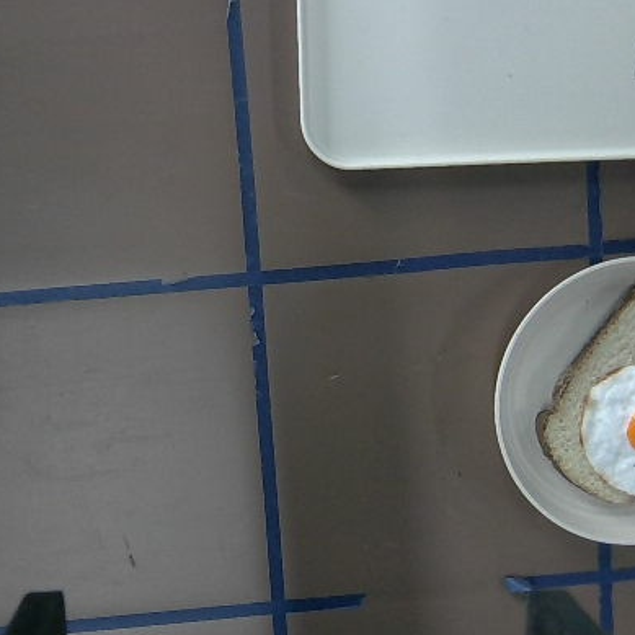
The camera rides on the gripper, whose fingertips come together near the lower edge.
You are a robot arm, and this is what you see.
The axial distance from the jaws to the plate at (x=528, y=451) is 36.4 centimeters.
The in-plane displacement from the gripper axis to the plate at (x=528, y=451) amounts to 19.1 centimeters right and 6.2 centimeters down.
